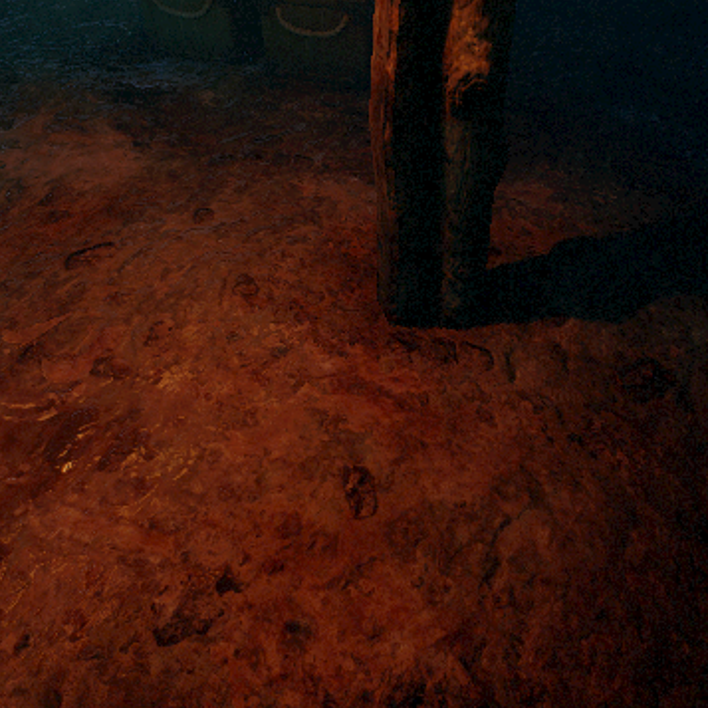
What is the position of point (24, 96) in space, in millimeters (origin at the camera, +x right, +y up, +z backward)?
(-2589, 2070, -4983)

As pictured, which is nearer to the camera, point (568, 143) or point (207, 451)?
point (207, 451)

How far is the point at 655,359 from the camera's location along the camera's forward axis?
3063mm

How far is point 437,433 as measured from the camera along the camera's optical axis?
9.22 ft

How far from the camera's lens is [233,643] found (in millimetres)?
2270

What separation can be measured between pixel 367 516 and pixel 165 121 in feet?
12.2

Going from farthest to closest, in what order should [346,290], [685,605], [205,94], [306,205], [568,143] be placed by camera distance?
[205,94]
[568,143]
[306,205]
[346,290]
[685,605]

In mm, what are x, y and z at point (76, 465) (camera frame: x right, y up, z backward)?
(-1123, -425, -2775)

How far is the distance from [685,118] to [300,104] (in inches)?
127

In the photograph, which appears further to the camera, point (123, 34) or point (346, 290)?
point (123, 34)

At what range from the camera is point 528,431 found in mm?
2811

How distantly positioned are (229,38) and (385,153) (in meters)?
3.78

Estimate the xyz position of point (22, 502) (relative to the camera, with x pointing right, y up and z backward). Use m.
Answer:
(-1.28, -0.55, -2.68)

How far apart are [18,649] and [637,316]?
2957mm

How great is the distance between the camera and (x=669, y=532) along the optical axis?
8.08 feet

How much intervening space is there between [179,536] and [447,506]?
1013mm

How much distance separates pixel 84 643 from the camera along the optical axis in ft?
7.54

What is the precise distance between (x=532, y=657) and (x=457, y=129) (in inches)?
75.7

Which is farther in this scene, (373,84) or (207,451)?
(207,451)

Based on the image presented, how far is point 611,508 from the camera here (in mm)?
2548

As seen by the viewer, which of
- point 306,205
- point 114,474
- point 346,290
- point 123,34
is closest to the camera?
point 114,474

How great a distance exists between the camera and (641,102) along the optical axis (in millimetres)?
5073

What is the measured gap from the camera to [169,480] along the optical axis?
268cm
